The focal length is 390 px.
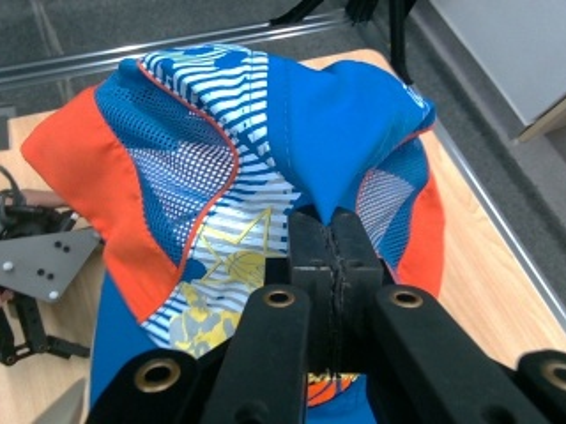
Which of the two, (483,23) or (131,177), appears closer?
(131,177)

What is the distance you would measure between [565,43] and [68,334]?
4.941 feet

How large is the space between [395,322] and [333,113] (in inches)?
3.03

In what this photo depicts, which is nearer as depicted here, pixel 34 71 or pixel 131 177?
pixel 131 177

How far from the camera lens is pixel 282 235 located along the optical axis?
123mm

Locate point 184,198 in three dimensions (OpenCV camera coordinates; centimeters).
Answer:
(-3.5, -0.5, 13.9)

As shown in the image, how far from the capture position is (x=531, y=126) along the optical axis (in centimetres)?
137.5

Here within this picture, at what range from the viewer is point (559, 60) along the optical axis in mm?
1214

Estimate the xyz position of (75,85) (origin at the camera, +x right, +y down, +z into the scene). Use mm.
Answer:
(-659, -401, 1219)

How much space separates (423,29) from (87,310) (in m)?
1.698

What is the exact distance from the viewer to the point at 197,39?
1.343 metres

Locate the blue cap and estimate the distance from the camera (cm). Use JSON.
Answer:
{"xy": [303, 133], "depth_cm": 11.6}

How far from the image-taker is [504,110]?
143.4 centimetres

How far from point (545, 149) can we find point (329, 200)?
5.612 feet

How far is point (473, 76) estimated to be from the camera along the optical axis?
1.497 m

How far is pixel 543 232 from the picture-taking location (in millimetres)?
1314

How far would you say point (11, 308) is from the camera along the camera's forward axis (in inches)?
13.10

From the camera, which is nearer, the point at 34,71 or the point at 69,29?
the point at 34,71
